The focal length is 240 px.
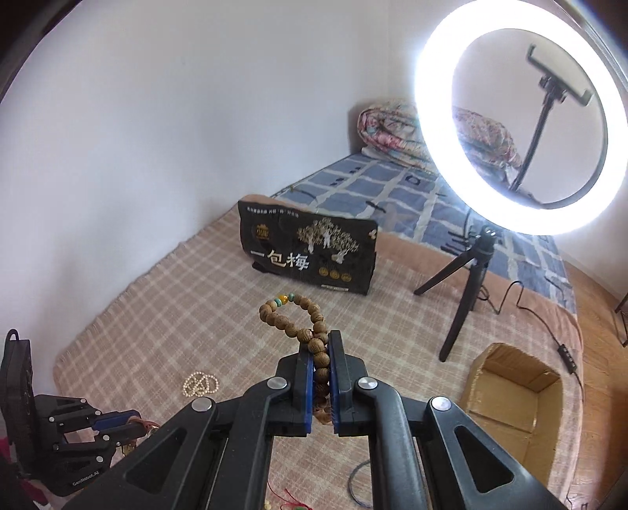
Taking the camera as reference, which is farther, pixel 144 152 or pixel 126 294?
pixel 126 294

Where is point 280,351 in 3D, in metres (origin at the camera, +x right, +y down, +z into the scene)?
(-0.050, 0.114, 0.339)

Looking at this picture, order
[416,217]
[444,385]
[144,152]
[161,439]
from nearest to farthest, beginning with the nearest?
[161,439] < [444,385] < [144,152] < [416,217]

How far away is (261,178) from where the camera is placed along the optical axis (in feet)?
2.24

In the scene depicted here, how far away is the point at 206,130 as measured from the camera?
0.45 metres

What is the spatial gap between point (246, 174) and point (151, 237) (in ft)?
1.04

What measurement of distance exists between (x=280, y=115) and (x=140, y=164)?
0.44 m

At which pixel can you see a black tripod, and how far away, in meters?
(471, 284), 0.277 meters

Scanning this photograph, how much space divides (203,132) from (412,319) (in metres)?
0.58

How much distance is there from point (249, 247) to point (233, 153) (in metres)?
0.30

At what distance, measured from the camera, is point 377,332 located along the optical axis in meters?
0.36

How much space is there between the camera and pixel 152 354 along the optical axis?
32.3cm

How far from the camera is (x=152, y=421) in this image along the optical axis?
0.23 m

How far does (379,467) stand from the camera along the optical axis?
4.2cm

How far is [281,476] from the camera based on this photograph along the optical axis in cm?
21.0

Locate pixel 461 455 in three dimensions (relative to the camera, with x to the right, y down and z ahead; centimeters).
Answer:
(3.6, 4.5, 3.9)

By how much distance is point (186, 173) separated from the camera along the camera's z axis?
46.3 cm

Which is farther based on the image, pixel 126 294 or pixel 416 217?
pixel 416 217

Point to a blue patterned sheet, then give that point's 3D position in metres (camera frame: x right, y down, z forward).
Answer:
(377, 188), at (0.208, -0.283, 0.760)

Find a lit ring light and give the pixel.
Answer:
(522, 130)
